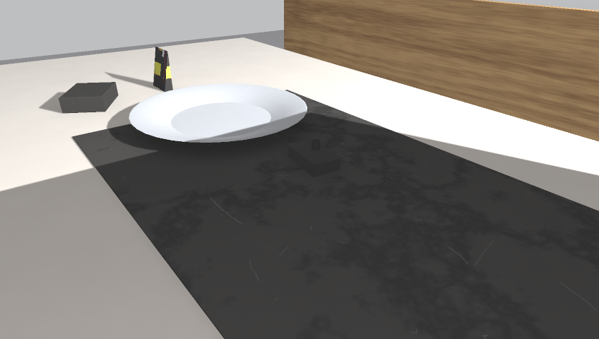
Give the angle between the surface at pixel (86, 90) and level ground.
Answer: ~0 degrees.
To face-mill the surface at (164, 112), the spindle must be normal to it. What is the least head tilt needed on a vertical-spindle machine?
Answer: ~18 degrees.
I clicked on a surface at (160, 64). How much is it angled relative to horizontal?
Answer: ~77 degrees.
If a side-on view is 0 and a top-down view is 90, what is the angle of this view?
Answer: ~28 degrees.
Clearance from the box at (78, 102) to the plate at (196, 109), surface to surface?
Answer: ~66mm.
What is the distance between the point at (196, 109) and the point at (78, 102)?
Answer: ~177mm.
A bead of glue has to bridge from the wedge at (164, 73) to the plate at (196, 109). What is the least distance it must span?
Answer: ~66mm.
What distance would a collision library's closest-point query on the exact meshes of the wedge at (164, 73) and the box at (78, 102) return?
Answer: ~72mm.
